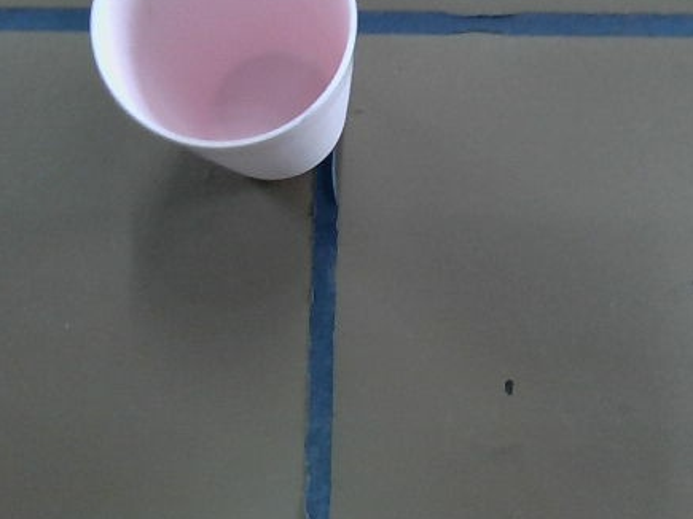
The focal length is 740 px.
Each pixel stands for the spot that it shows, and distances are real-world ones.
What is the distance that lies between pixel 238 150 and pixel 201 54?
78mm

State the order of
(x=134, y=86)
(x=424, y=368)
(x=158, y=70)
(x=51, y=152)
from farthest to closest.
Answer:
(x=51, y=152), (x=424, y=368), (x=158, y=70), (x=134, y=86)

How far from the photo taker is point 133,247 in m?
0.29

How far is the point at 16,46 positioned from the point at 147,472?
0.18m

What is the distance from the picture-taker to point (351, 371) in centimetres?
28.0

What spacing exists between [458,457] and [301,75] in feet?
0.52

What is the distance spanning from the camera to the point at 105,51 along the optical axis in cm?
21.9

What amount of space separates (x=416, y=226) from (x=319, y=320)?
0.172ft

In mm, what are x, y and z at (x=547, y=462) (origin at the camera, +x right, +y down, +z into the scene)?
(75, 76, 271)

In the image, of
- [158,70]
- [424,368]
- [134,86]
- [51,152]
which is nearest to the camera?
[134,86]

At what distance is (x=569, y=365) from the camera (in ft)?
0.90

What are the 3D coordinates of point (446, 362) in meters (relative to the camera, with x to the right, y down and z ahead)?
(0.038, 0.039, 0.278)

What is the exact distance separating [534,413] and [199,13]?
0.616 ft

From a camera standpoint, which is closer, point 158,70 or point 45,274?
point 158,70

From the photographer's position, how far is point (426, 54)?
0.965 feet

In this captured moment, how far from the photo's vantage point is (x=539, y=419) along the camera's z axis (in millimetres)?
273

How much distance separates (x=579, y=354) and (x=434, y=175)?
8.8 cm

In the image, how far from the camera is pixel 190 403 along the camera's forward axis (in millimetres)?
283

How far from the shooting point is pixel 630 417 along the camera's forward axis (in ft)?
0.89

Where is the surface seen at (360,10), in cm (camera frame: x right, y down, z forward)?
(0.6, -10.1, 29.8)

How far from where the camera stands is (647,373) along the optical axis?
27.2 centimetres

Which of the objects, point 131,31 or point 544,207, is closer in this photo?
point 131,31
